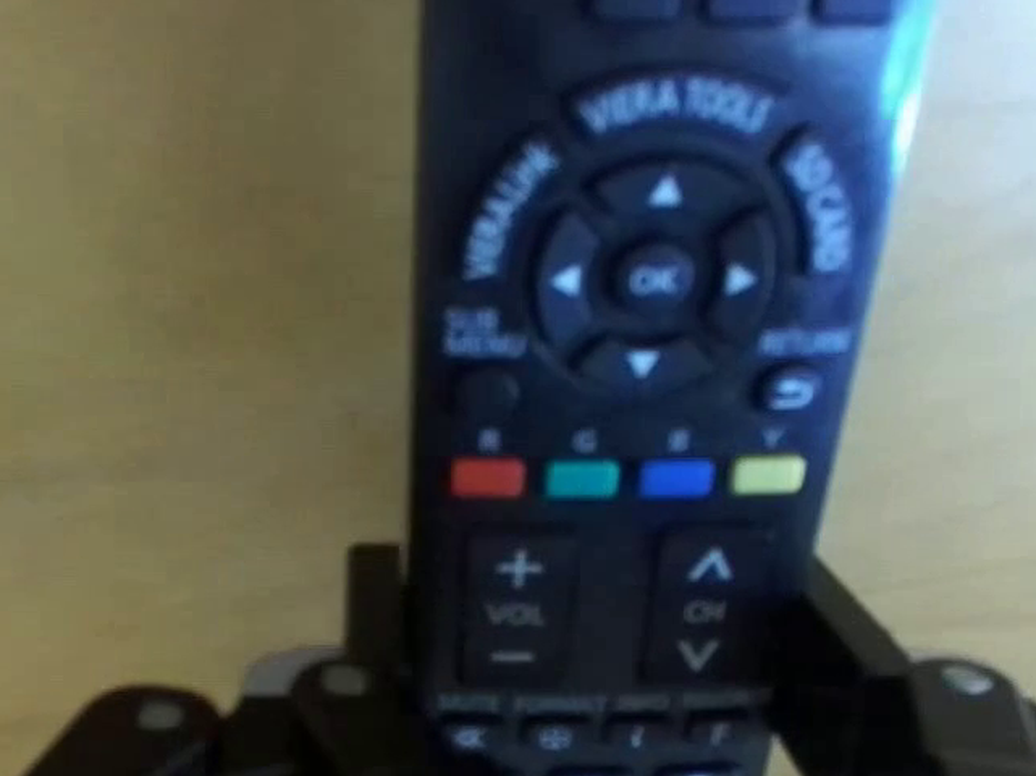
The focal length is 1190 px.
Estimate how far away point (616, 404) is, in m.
0.129
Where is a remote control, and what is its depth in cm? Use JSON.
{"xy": [674, 55], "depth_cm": 11.3}
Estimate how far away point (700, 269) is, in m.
0.123
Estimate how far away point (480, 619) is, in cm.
14.2
